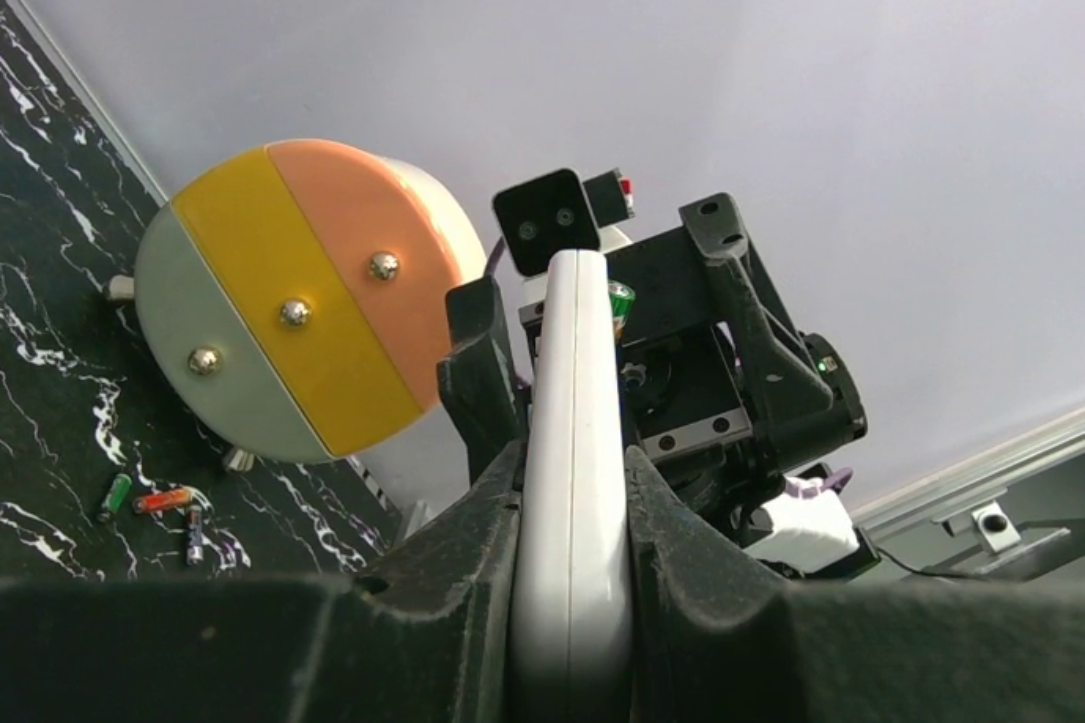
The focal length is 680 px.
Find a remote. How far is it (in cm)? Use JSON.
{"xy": [572, 369], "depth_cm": 13.2}
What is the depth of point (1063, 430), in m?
0.858
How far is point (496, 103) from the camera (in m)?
0.682
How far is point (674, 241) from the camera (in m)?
0.277
